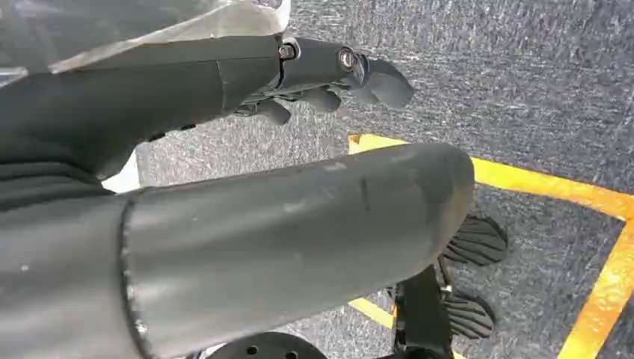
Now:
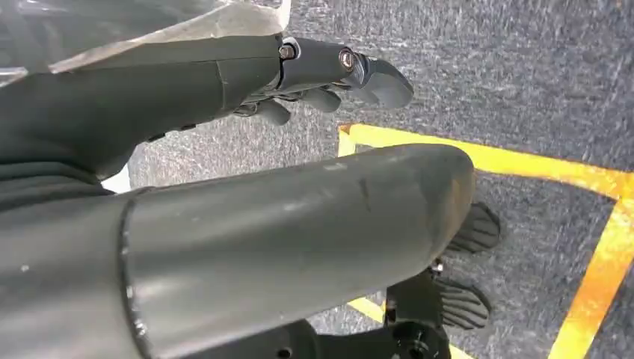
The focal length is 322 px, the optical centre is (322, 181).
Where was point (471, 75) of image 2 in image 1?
[483, 92]
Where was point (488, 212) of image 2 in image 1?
[496, 227]
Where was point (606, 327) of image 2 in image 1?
[610, 343]
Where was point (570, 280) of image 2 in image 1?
[576, 298]
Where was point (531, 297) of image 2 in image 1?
[536, 311]
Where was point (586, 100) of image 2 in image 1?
[599, 123]
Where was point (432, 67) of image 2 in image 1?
[444, 82]
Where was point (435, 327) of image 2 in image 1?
[444, 351]
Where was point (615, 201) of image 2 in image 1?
[624, 223]
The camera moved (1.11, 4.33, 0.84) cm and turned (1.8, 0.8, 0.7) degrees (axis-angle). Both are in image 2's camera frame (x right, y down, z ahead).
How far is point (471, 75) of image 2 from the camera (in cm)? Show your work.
In image 1: (483, 92)
Lens distortion: small
Without the rotation = (483, 92) rotated by (-1.8, -0.8, -0.7) degrees = (475, 101)
Shift in y = 101 − 75 = 26 px
Pixels from centre = 101 − 181 = -80 px
Depth = (focal length × move down − pixels from centre × move ahead) ÷ shift = (322 × 4.33 − (-80) × 0.84) ÷ 26 = (1394.26 − (-67.2)) ÷ 26 = 1461.46 ÷ 26 = 56.2 cm
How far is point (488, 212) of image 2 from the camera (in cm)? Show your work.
In image 1: (496, 227)
Lens distortion: small
Without the rotation = (496, 227) rotated by (-1.8, -0.8, -0.7) degrees = (492, 235)
Shift in y = 235 − 212 = 23 px
Pixels from centre = 235 − 181 = 54 px
Depth = (focal length × move down − pixels from centre × move ahead) ÷ shift = (322 × 4.33 − 54 × 0.84) ÷ 23 = (1394.26 − 45.36) ÷ 23 = 1348.9 ÷ 23 = 58.6 cm
